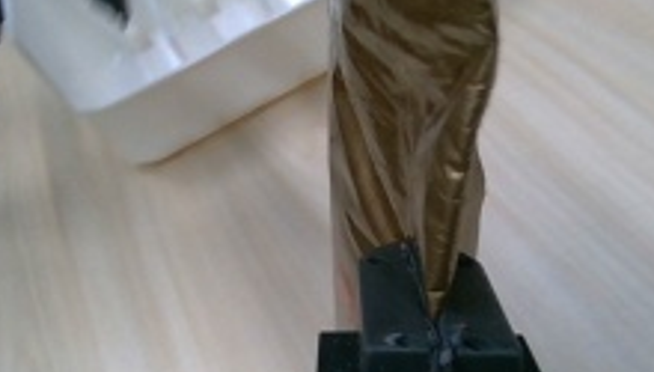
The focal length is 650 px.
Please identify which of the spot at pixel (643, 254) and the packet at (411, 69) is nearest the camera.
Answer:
the packet at (411, 69)
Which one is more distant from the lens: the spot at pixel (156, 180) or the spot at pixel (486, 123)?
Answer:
the spot at pixel (156, 180)
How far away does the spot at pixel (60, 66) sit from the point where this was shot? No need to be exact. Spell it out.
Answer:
thirty-six centimetres
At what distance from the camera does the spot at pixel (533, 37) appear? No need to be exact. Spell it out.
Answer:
thirty-four centimetres
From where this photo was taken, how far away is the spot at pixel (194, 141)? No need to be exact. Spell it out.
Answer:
thirty-six centimetres
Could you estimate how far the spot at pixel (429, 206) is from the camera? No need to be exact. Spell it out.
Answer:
nine centimetres
